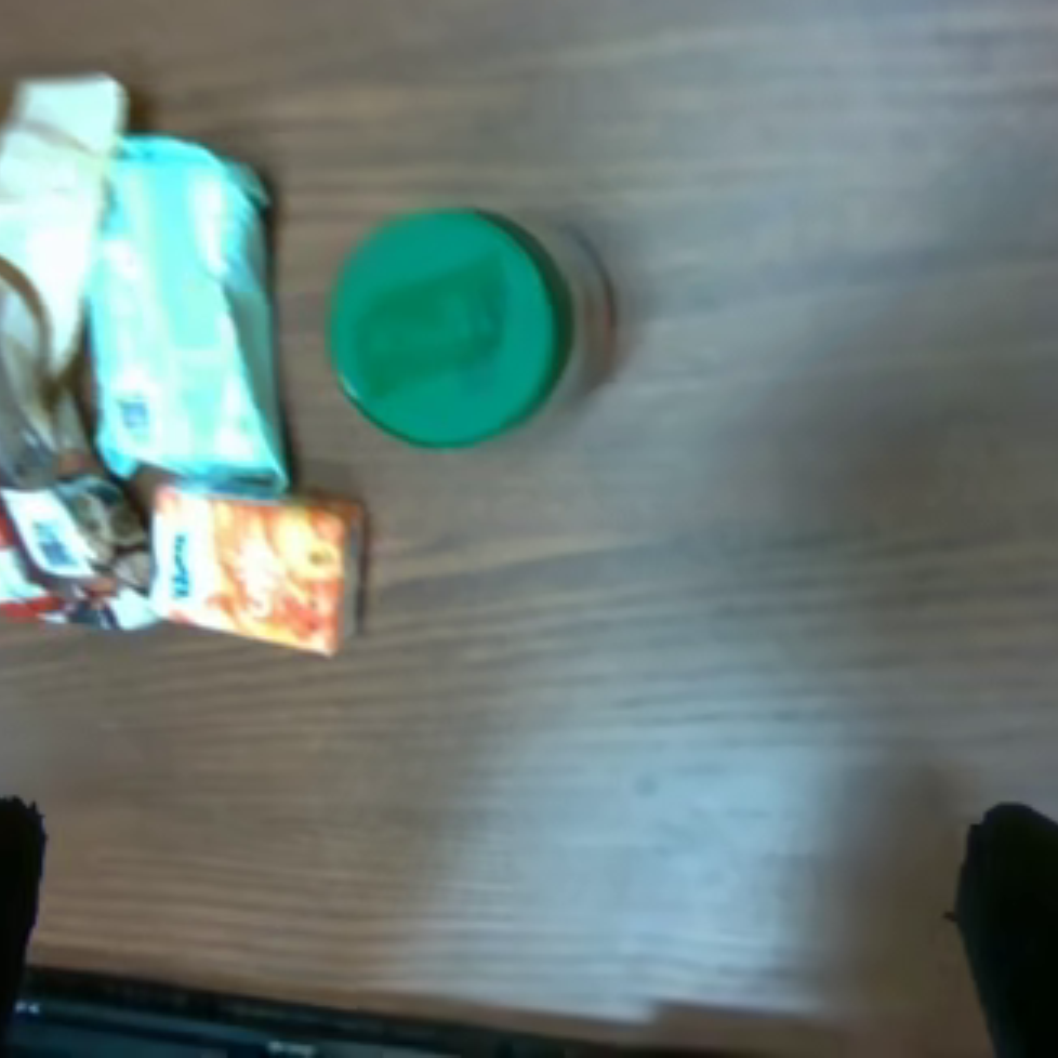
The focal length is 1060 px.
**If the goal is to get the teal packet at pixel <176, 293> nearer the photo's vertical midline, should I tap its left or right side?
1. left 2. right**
1

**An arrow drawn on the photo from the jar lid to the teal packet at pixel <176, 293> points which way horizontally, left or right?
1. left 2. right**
1

